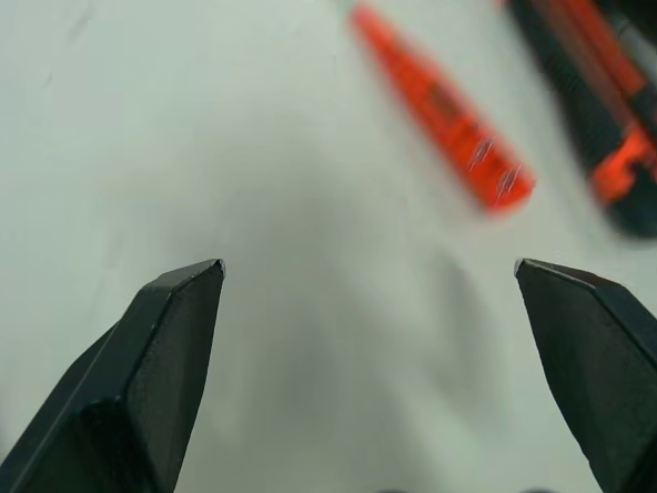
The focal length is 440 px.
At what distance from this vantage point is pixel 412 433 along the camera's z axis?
0.128 m

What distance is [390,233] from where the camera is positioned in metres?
0.148

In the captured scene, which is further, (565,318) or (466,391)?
(466,391)

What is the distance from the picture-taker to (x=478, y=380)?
0.133 m

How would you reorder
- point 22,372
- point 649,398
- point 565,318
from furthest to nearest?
point 22,372 > point 565,318 > point 649,398

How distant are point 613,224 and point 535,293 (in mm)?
79

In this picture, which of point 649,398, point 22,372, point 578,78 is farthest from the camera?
point 578,78

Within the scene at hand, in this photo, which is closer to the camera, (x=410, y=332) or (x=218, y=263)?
(x=218, y=263)

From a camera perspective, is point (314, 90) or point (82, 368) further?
point (314, 90)

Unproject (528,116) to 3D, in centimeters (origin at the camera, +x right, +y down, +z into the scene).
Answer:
(7.6, -5.0, 16.5)

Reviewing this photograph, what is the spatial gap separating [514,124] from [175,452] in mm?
154

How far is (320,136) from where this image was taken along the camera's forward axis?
158 mm

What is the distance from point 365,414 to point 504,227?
78 millimetres

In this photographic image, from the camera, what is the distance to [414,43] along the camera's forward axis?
175mm

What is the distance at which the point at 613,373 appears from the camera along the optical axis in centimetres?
6.9

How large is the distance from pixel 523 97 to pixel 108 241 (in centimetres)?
15.8

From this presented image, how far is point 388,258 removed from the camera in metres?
0.145

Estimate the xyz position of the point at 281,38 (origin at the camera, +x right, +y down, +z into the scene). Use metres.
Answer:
(-0.018, -0.081, 0.172)

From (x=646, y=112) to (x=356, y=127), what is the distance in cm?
10.2

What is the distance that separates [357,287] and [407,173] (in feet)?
0.148

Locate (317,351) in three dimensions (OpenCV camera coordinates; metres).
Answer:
(-0.003, 0.032, 0.132)

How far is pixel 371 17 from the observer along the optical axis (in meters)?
0.177

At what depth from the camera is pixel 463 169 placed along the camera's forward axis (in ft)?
0.489
